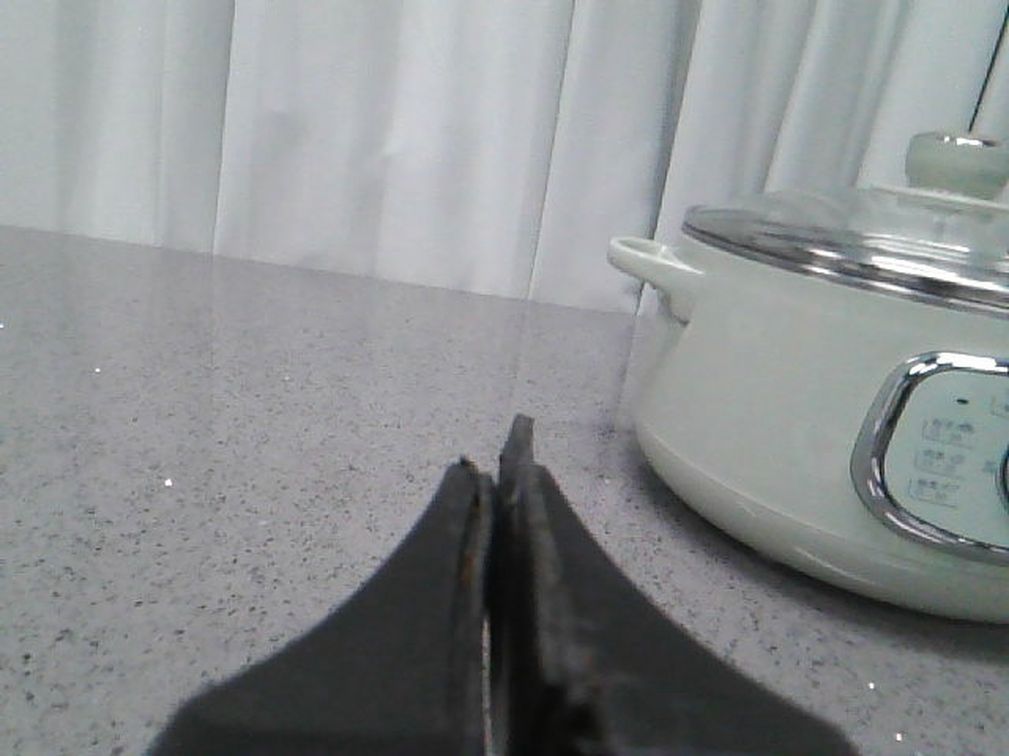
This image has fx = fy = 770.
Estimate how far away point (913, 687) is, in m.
0.276
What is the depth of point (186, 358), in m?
0.486
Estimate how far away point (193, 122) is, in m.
0.716
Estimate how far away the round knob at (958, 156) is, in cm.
33.8
